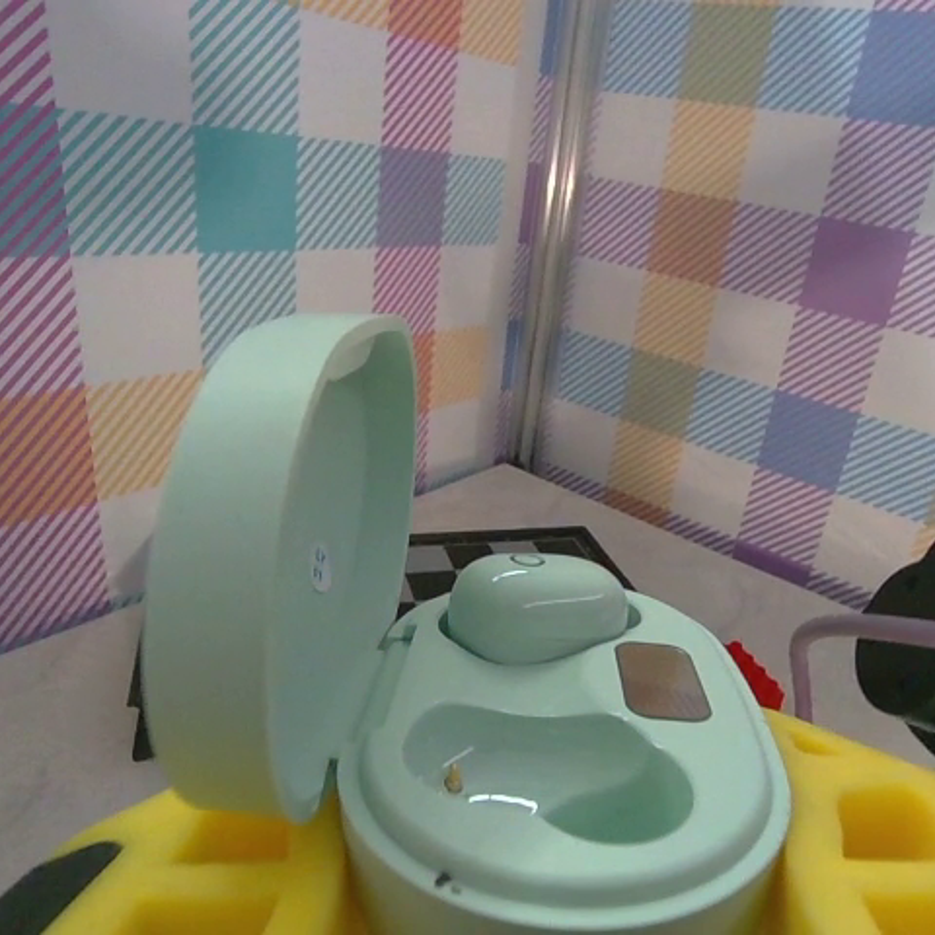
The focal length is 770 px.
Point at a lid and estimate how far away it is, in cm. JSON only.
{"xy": [277, 565], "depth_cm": 5.1}
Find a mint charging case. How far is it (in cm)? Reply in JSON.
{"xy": [569, 780], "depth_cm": 6.7}
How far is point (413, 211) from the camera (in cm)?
72.5
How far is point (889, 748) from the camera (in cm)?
55.0
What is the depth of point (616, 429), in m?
0.927
